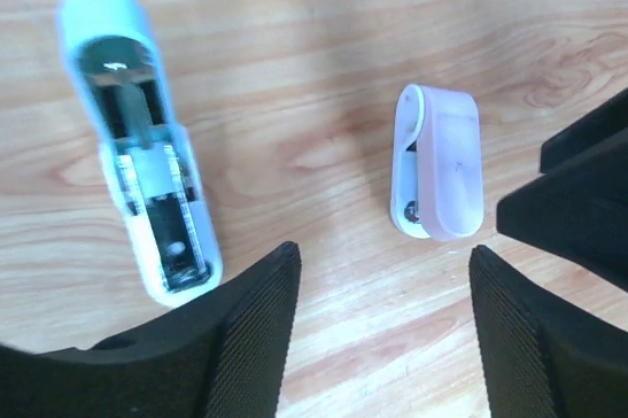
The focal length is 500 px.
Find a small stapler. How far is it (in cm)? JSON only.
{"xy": [110, 53], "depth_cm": 12.7}
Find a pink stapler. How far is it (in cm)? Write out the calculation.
Location: (435, 180)
Edges: (436, 88), (436, 239)
Size in pixels = 239 − 88 = 151 px
Physical size ≈ 6.1 cm
Distance = focal length × physical size / size in pixels = 500 × 6.1 / 151 = 20.2 cm
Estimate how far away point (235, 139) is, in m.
0.200
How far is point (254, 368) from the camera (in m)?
0.100
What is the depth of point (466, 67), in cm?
24.0
